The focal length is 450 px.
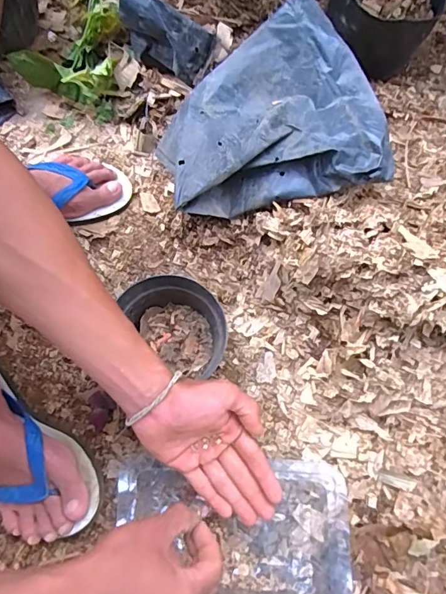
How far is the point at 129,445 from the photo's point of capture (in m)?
0.52

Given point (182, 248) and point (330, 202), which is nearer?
point (330, 202)

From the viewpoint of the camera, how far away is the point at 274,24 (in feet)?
1.82

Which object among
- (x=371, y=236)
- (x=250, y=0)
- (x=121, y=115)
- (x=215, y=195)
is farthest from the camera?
(x=250, y=0)

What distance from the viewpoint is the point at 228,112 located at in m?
0.58

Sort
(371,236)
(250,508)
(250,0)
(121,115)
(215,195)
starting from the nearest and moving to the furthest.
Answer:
(250,508)
(371,236)
(215,195)
(121,115)
(250,0)

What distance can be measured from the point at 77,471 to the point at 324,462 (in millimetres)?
271

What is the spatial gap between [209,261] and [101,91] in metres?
0.32

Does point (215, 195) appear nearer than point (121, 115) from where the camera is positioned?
Yes

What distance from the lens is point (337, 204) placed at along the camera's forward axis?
53.5 centimetres

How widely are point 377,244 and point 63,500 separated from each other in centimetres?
43.2

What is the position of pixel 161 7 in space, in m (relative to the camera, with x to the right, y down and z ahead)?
(-0.079, -0.376, 0.561)

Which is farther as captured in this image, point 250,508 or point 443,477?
point 443,477

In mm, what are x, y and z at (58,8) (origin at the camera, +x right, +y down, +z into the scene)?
(-283, -498, 744)

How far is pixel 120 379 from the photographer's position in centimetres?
40.0

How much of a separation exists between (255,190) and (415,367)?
0.28m

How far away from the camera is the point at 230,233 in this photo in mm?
586

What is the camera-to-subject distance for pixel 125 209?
62.7 cm

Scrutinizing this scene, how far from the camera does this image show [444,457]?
517 millimetres

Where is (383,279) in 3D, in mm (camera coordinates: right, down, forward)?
(175, -21, 496)

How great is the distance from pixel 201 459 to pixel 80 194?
0.38 m

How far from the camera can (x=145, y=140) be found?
2.169 ft

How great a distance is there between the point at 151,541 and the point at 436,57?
0.80 metres
